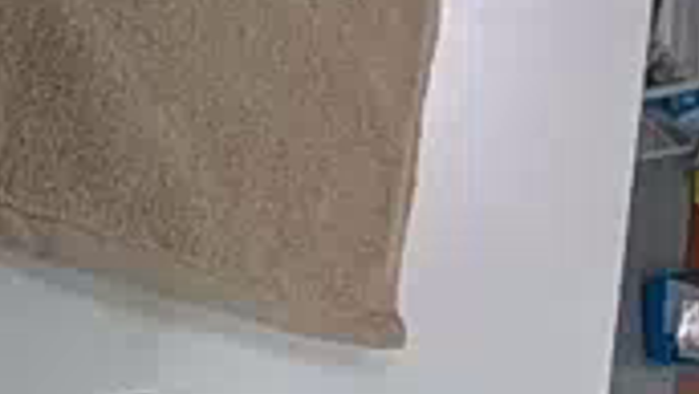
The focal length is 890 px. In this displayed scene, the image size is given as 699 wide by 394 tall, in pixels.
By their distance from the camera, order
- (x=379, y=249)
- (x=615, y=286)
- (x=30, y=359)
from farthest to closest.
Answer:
(x=615, y=286), (x=379, y=249), (x=30, y=359)

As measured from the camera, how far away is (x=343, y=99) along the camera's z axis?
15.78 inches

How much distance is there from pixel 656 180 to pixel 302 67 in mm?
2007

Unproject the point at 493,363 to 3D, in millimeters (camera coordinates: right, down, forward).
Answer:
(75, 85, 449)

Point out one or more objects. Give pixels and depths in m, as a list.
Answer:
- towel (249, 91): 0.368 m

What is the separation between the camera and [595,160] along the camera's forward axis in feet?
1.77

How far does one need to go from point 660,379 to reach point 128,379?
6.667 ft

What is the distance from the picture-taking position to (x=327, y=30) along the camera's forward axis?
39.9cm

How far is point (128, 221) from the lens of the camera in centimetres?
32.6

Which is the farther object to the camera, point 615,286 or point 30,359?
point 615,286

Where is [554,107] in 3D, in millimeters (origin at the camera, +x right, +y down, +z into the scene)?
(123, -54, 516)

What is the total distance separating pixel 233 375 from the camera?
1.139ft

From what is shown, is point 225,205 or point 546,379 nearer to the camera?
point 225,205

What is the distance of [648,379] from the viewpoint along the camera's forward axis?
2092mm

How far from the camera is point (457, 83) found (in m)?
0.46

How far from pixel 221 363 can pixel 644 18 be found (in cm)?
41.5

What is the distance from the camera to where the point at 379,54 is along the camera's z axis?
421 mm

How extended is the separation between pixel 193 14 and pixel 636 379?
1.92m
